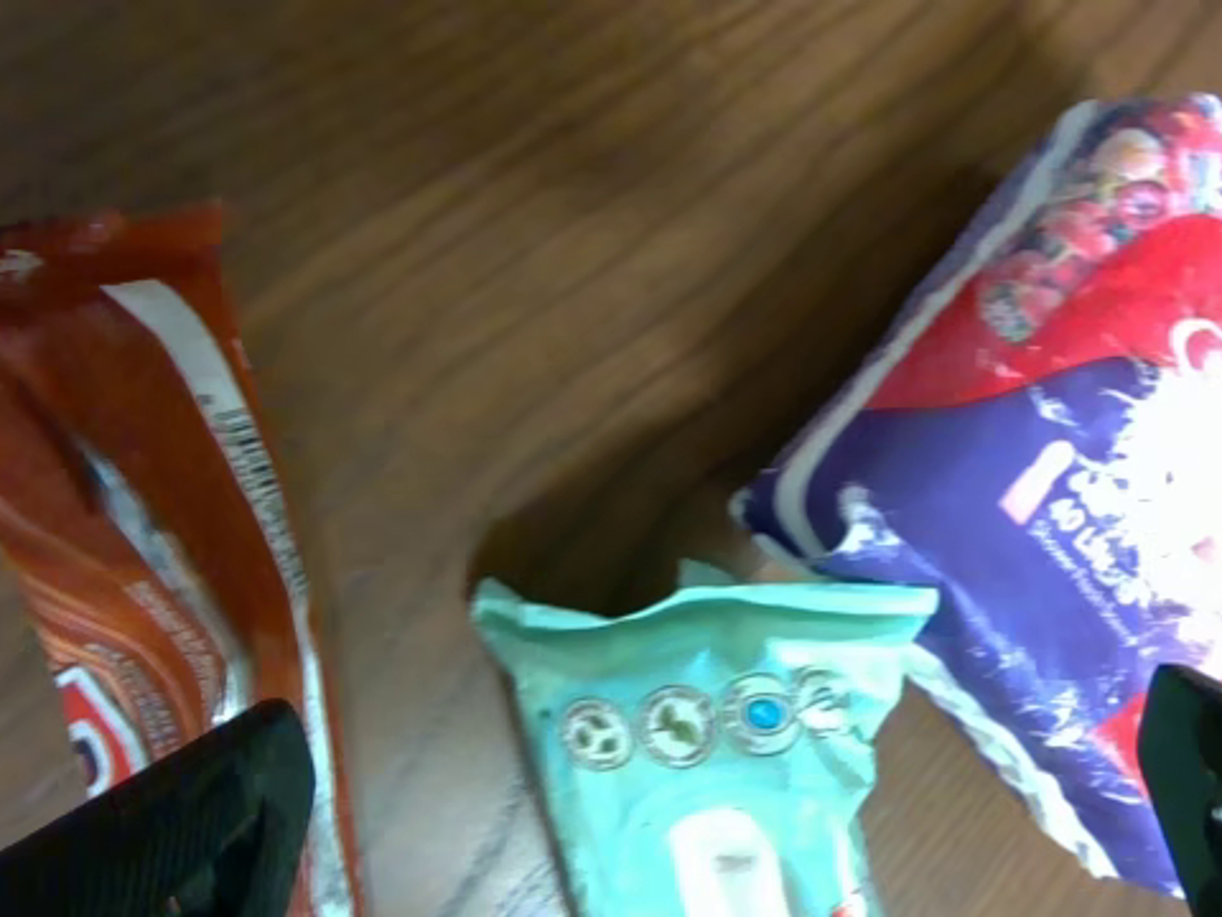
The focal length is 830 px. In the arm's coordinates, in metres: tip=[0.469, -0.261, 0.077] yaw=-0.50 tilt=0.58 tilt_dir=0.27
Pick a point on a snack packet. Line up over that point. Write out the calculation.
Snack packet: at (67, 345)
Going straight down, the gripper lands at: (558, 635)
Gap right in the picture: about -0.072 m
Gap up in the picture: about 0.050 m
Picture right, in the arm's axes = (cos(yaw), sin(yaw)) = (cos(-0.50), sin(-0.50)) = (0.878, -0.479)
Picture up, in the arm's axes = (-sin(yaw), cos(yaw)) = (0.479, 0.878)
Move = gap right * picture right + gap up * picture up = -0.072 * (0.878, -0.479) + 0.050 * (0.479, 0.878) = (-0.039, 0.078) m
Target = tip + move = (0.469, -0.261) + (-0.039, 0.078) = (0.430, -0.183) m
Length of the move = sqrt((-0.039)^2 + 0.078^2) = 0.087 m
Already lined up (within 0.02 m)? 0.087 >= 0.02, so no
